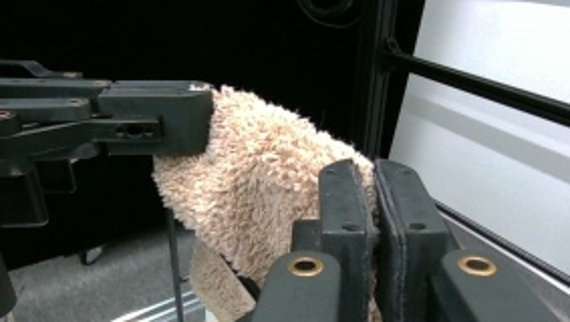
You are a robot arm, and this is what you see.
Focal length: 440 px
what is distance of the point at (558, 93) to the camera Approx. 1.13m
how far the point at (482, 51) from the point at (117, 274) Approx. 1.38m
Report the depth value at the towel at (258, 178). If something is missing from the image, reply N/A. Approx. 0.15m
